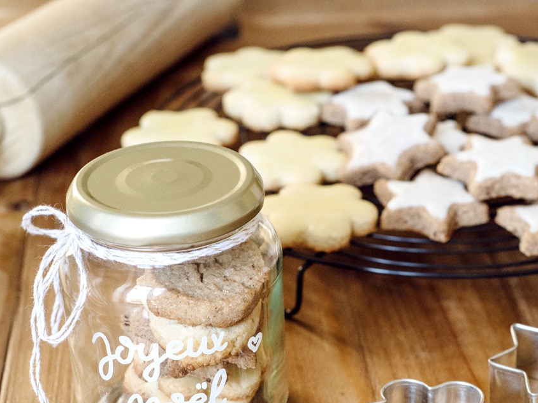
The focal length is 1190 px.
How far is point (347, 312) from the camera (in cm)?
52.7
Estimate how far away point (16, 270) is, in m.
0.554
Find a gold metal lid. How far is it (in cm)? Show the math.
Pixel: (164, 195)
Edges: (65, 202), (262, 188)
Apparent span = sqrt((262 - 65)^2 + (202 - 188)^2) = 197 px
Actual span ≈ 6.6 cm
Depth = focal length * actual span / apparent span = 1190 * 6.6 / 197 = 39.9 cm
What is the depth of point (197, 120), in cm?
61.4
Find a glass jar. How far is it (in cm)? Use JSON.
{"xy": [176, 305], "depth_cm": 40.9}
